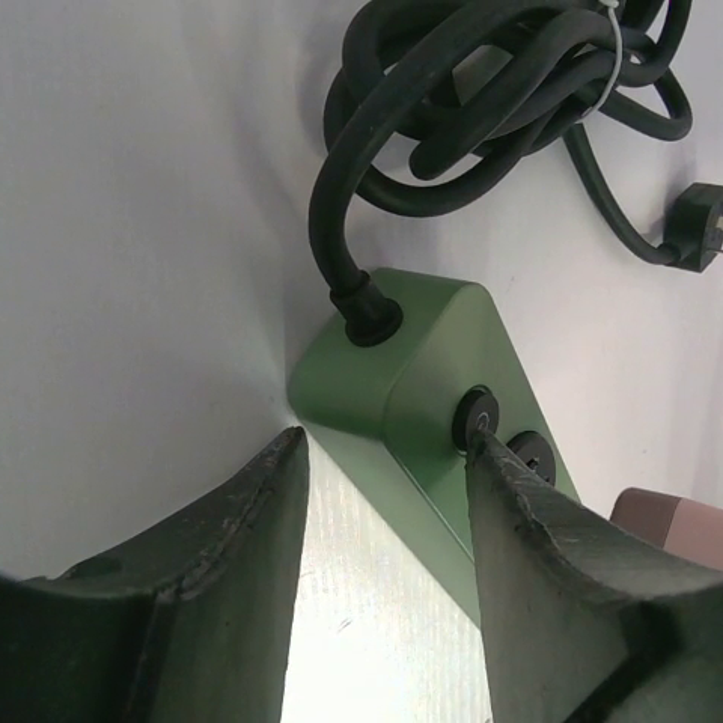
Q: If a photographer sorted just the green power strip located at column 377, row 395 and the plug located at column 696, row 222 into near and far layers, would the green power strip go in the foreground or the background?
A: the foreground
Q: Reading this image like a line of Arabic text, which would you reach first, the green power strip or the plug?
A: the plug
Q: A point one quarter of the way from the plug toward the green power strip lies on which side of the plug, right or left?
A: left
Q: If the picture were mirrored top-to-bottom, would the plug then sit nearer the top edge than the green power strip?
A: no
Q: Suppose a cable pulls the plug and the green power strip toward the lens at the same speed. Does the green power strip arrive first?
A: yes
